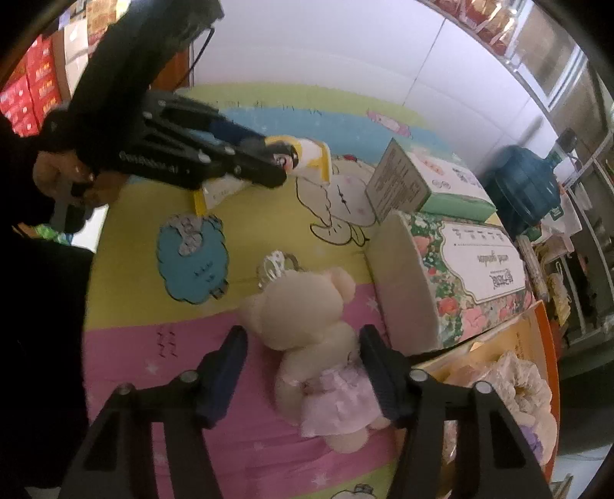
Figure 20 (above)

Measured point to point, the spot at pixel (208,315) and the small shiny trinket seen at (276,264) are 5.0cm apart.
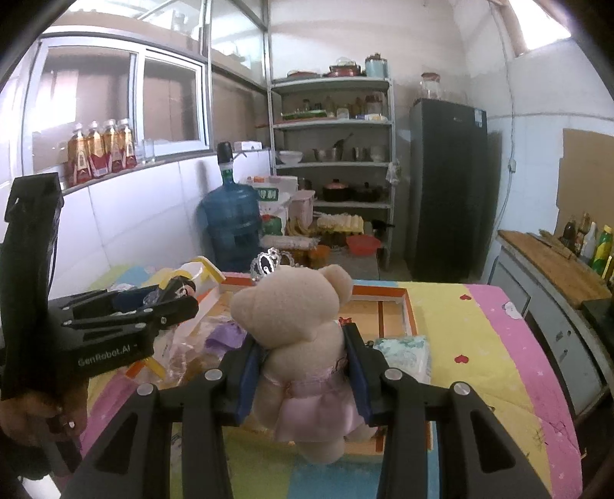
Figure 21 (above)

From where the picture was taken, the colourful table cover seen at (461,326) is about 26.6cm away.
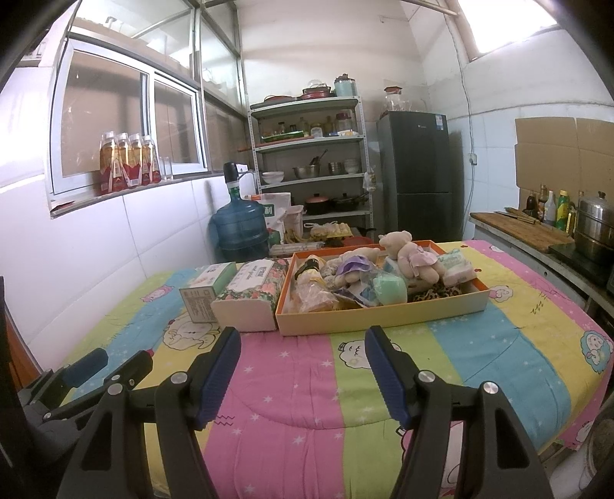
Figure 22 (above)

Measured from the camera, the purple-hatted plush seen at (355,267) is 31.5cm away.
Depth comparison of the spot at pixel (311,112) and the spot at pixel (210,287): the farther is the spot at pixel (311,112).
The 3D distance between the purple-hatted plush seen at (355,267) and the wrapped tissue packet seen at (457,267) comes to 15.4cm.
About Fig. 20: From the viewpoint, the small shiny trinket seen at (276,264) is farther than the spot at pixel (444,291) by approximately 2.6cm.
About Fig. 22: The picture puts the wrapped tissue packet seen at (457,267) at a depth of 29.0cm.
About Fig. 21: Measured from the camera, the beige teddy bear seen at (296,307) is 9.7cm away.
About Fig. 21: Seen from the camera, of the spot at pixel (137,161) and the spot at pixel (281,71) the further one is the spot at pixel (281,71).
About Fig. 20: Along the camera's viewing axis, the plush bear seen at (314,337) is 10.1cm out.
